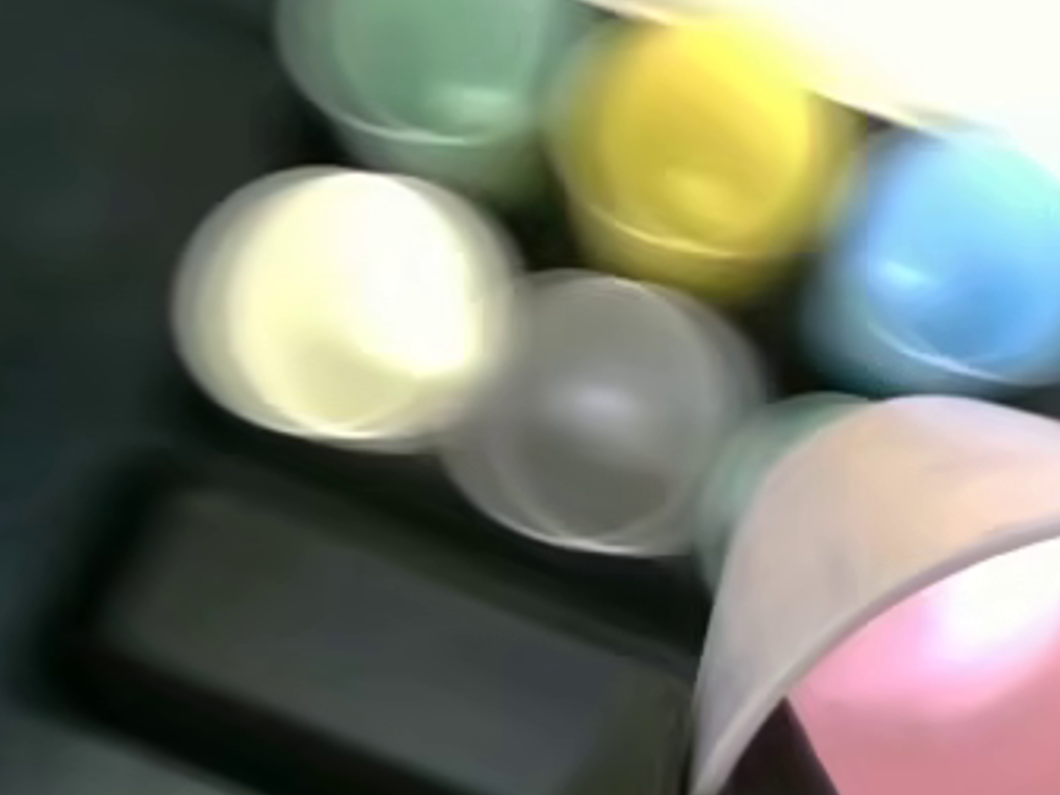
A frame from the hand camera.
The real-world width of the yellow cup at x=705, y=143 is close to 8.2 cm.
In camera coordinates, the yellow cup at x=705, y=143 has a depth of 30.8 cm.
